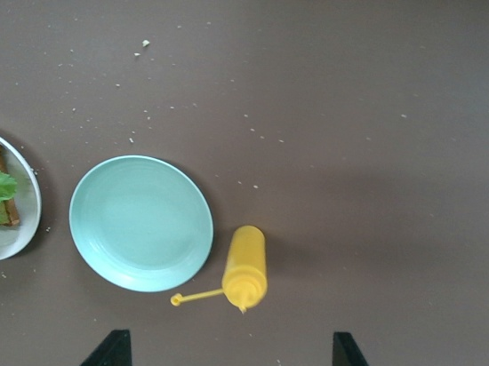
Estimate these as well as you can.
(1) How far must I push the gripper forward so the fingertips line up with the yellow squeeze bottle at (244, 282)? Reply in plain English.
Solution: The forward distance from the fingertips along the gripper's pointing direction to the yellow squeeze bottle at (244, 282) is 7.9 in.
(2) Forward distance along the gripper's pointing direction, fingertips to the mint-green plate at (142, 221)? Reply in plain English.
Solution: Depth-wise, along the approach, the mint-green plate at (142, 221) lies in front of the fingers by 13.2 in.
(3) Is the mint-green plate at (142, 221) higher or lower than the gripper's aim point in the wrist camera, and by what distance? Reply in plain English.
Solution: Measured in the wrist cam image, the mint-green plate at (142, 221)'s vertical distance from the end effector's aim line is 0.4 in up.
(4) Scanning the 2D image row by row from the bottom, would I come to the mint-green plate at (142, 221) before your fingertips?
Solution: No.
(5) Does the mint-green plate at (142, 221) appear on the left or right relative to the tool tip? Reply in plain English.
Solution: To center on the mint-green plate at (142, 221), the arm must translate left.
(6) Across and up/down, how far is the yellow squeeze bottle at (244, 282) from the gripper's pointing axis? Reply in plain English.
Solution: The alignment correction needed for the yellow squeeze bottle at (244, 282) in the gripper frame is 0.1 in left and 1.4 in down.
